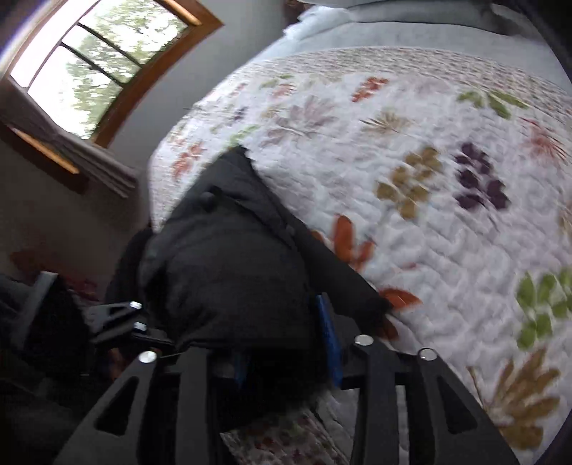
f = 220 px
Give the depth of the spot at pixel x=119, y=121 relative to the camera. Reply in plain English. The spot at pixel x=119, y=121 is at a depth of 1031 mm.
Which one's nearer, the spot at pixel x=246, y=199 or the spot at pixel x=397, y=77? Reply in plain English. In this photo, of the spot at pixel x=246, y=199 and the spot at pixel x=397, y=77, the one closer to the camera is the spot at pixel x=246, y=199.
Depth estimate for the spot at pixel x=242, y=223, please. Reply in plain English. Relative to the camera, the spot at pixel x=242, y=223 sits at a depth of 185 mm.
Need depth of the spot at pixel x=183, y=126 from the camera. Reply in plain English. The depth of the spot at pixel x=183, y=126 is 820 mm.
